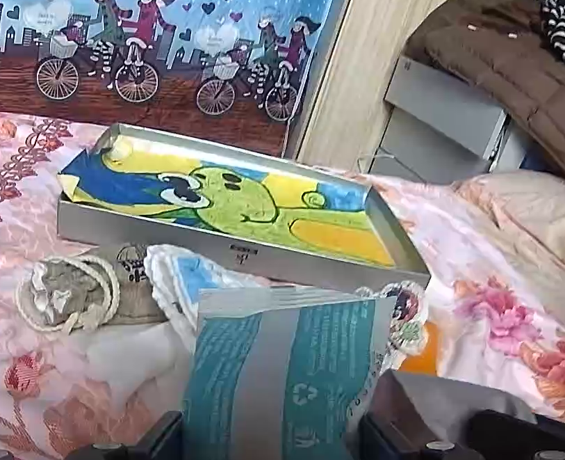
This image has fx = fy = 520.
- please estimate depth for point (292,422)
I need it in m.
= 0.123
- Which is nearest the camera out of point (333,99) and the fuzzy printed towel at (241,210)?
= fuzzy printed towel at (241,210)
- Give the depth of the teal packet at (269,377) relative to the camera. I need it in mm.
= 131
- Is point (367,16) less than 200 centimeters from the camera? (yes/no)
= Yes.
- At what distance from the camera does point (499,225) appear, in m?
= 0.926
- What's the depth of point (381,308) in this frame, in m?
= 0.142
